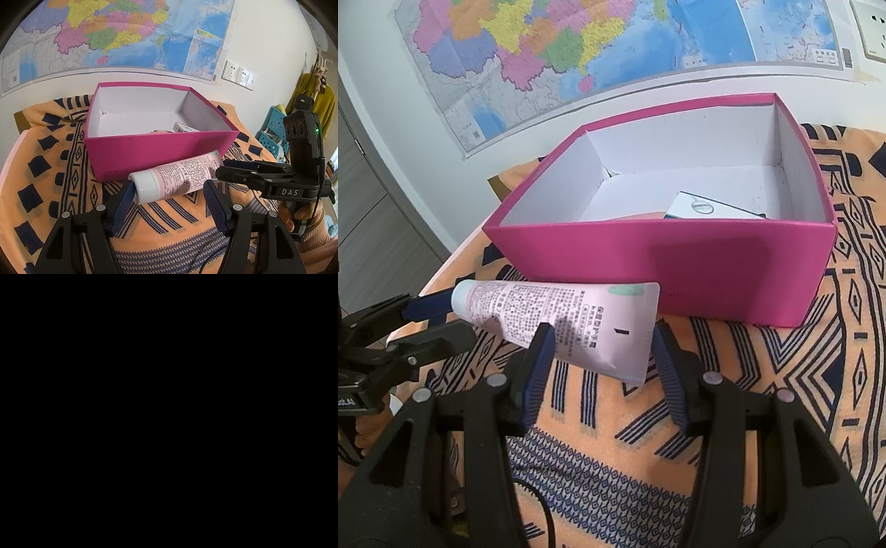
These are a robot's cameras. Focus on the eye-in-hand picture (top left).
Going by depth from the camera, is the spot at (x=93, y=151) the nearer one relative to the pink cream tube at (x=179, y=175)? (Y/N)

N.

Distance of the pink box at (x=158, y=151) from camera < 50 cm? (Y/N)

Y.

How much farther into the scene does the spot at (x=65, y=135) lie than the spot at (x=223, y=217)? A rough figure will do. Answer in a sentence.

My estimate is 20 cm.

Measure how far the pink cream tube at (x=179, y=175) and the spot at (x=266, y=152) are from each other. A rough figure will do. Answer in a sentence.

I get 46 cm.

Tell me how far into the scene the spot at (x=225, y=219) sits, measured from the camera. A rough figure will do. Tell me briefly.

7 cm.

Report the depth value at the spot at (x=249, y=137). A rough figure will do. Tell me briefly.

Approximately 46 cm.

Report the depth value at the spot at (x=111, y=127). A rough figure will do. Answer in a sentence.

The depth is 32 cm.

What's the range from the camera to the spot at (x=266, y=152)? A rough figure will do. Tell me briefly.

Close to 41 cm.

